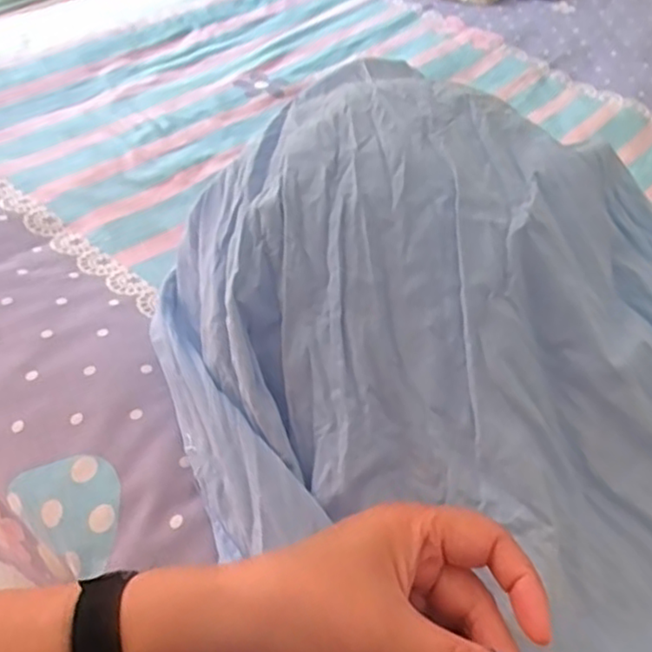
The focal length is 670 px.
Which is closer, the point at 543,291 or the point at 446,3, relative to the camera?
the point at 543,291

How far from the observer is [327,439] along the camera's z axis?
14.22 inches

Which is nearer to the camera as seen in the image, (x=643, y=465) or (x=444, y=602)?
(x=444, y=602)

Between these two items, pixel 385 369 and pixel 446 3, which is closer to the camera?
pixel 385 369

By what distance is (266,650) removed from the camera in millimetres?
261

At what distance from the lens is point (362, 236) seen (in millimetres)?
366

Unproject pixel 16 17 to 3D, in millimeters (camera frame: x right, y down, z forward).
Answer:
(-489, -488, 1064)

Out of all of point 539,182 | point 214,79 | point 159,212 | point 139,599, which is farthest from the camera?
point 214,79

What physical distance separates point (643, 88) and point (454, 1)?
326mm

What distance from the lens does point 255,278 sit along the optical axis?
37.5 centimetres

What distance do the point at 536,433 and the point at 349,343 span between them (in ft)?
0.356

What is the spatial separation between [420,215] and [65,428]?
258 millimetres

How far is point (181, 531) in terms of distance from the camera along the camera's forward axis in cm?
38.6

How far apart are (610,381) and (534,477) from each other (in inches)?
2.56

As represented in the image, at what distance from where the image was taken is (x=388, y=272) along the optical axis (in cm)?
36.4

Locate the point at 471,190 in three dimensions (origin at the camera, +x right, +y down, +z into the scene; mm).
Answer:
(80, -74, 362)

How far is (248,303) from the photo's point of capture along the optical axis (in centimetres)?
37.5

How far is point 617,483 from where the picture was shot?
0.363m

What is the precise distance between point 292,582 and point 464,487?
0.400ft

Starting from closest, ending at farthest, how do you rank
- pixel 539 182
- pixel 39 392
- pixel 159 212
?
pixel 539 182, pixel 39 392, pixel 159 212

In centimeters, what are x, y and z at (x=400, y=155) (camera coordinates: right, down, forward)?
(4.2, -9.6, 37.5)

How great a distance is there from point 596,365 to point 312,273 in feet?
0.523

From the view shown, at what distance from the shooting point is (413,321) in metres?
0.362
